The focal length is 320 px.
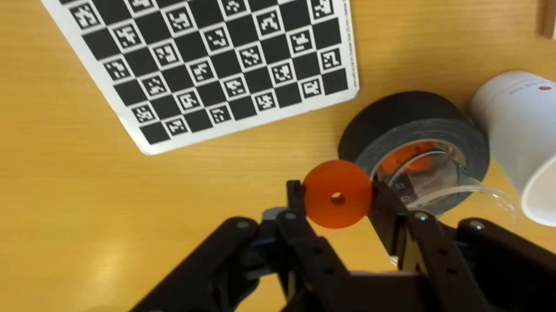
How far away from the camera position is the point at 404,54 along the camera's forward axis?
25.8 cm

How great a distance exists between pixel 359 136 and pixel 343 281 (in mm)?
202

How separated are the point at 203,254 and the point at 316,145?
0.224m

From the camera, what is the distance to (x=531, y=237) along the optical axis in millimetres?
410

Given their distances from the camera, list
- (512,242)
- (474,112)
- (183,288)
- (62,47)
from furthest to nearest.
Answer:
(474,112) → (62,47) → (512,242) → (183,288)

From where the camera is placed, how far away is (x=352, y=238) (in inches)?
15.87

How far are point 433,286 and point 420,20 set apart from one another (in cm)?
22.1

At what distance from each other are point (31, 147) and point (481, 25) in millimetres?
408

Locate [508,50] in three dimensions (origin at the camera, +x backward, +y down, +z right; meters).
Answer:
(-0.258, -0.087, 0.185)

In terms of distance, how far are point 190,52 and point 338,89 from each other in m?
0.121

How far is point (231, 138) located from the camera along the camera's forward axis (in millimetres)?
304

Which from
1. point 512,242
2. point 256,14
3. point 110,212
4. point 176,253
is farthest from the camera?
point 176,253

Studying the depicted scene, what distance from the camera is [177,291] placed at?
8.6 cm

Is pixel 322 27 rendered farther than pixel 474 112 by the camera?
No

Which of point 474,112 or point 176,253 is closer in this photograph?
point 474,112

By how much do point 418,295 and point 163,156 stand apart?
278 mm

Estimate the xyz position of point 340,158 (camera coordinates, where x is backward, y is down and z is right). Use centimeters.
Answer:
(-30.6, 0.0, 5.9)

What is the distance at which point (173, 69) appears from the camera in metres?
0.245

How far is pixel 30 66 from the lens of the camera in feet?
0.844

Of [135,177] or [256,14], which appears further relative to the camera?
[135,177]

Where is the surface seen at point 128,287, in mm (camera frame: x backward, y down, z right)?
(-459, 187, -216)

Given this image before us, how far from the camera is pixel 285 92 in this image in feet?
0.865

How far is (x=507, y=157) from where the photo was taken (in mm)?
232
